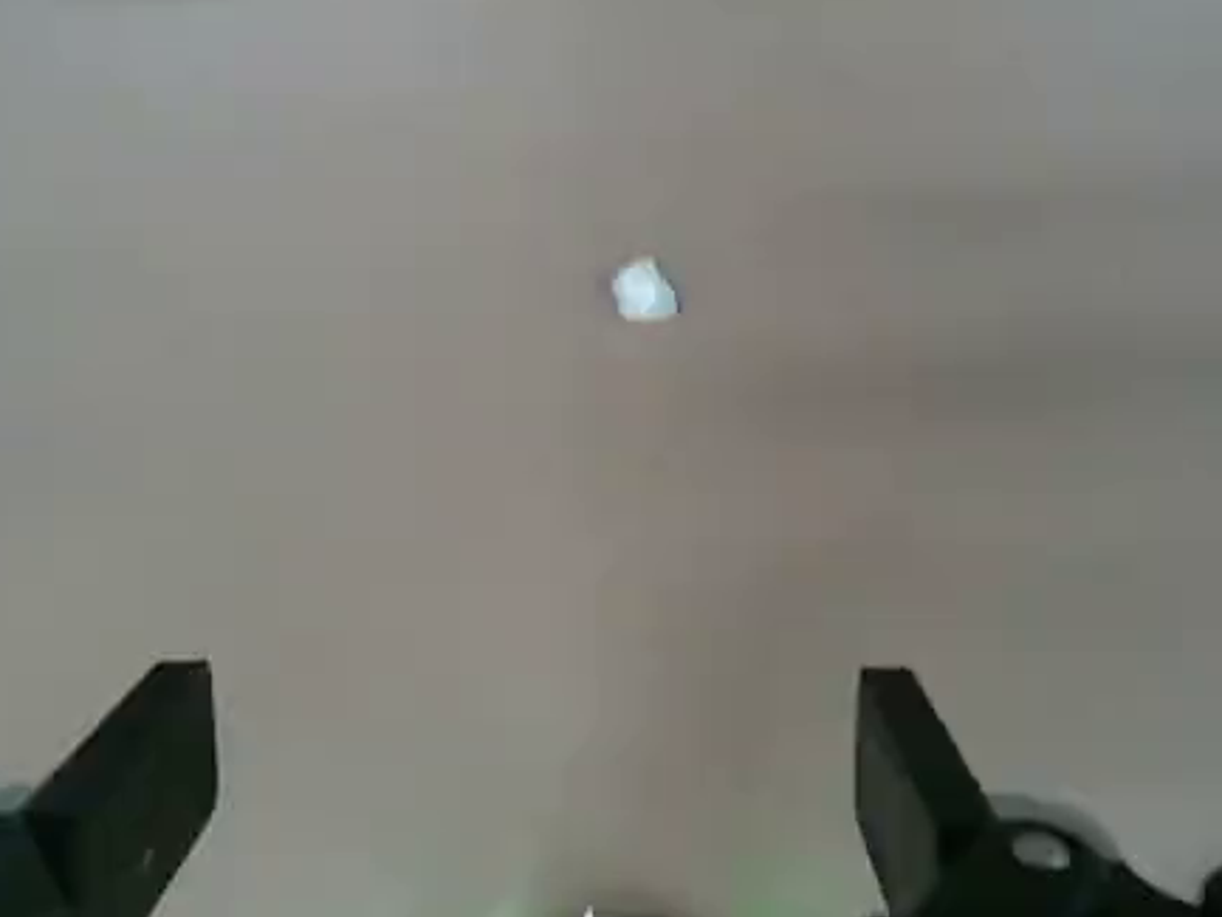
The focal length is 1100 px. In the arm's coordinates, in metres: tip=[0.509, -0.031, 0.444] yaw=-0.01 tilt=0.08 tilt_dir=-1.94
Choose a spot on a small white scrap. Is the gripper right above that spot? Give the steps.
Small white scrap: at (642, 292)
Going straight down, the gripper lands at: (622, 257)
Gap right in the picture ≈ 0.011 m
Gap up in the picture ≈ -0.017 m
Picture right, in the arm's axes = (cos(yaw), sin(yaw)) = (cos(-0.01), sin(-0.01)) = (1.000, -0.010)
Picture up, in the arm's axes = (-sin(yaw), cos(yaw)) = (0.010, 1.000)
Move = gap right × picture right + gap up × picture up = 0.011 × (1.000, -0.010) + (-0.017) × (0.010, 1.000) = (0.011, -0.017) m
Target = tip + move = (0.509, -0.031) + (0.011, -0.017) = (0.520, -0.048) m
Distance to move = √(0.011² + (-0.017)²) = 0.02025 m
Lined up (within 0.02 m)? 0.02025 ≥ 0.02, so no
